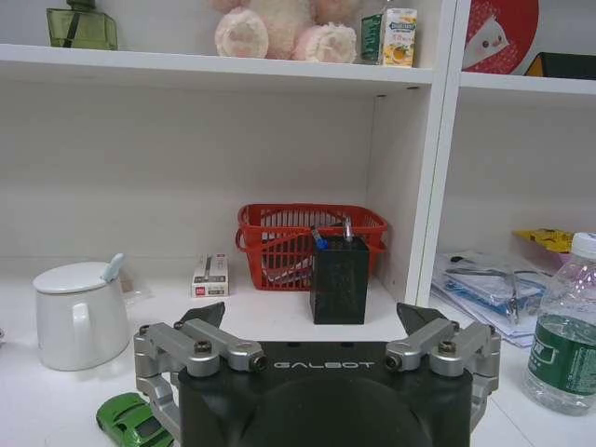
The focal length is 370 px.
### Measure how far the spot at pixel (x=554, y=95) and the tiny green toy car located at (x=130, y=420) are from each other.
Roughly 0.658 m.

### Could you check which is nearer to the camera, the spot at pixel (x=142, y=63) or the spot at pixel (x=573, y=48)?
The spot at pixel (x=142, y=63).

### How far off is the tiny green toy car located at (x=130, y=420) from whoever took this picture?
Roughly 0.298 m.

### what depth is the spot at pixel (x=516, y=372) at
Roughly 0.418 m.

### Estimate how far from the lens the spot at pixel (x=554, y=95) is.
Roughly 0.522 m.

